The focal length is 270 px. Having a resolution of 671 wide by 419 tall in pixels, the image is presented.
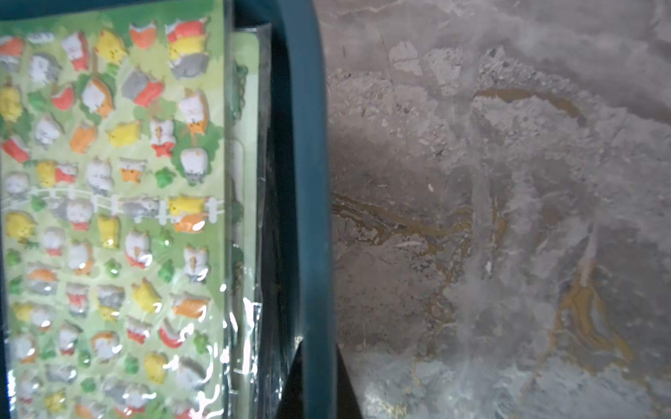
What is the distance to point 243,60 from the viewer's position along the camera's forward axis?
0.075 m

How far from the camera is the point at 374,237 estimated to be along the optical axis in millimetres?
124

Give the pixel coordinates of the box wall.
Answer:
(308, 173)

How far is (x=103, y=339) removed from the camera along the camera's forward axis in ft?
0.289

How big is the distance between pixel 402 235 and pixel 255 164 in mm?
73

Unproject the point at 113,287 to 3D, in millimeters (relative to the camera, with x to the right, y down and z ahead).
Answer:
(-74, 24, 86)

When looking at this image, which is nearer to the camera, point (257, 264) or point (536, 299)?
point (257, 264)

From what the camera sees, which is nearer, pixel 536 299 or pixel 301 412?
pixel 301 412

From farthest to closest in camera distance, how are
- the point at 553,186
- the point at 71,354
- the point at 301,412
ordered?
the point at 553,186
the point at 71,354
the point at 301,412

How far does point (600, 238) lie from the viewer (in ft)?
0.354

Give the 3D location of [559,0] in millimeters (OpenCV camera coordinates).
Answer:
(88, -77, 109)

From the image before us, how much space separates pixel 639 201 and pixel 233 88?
0.148m

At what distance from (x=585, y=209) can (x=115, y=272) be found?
17.1 cm

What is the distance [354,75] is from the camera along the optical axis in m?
0.125

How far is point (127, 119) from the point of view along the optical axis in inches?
3.07

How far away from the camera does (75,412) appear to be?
9.3cm

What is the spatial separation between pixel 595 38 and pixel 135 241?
0.180 m

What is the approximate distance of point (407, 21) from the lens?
120 mm
